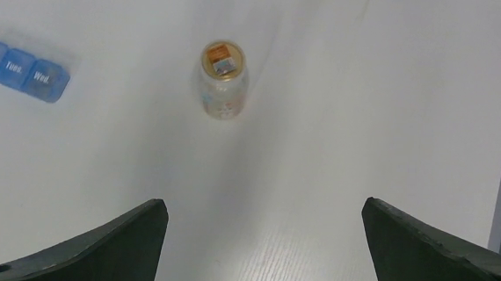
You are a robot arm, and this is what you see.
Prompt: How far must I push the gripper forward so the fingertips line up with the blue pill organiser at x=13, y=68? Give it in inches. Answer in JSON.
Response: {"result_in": 8.3}

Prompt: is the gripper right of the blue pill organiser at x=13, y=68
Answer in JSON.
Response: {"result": true}

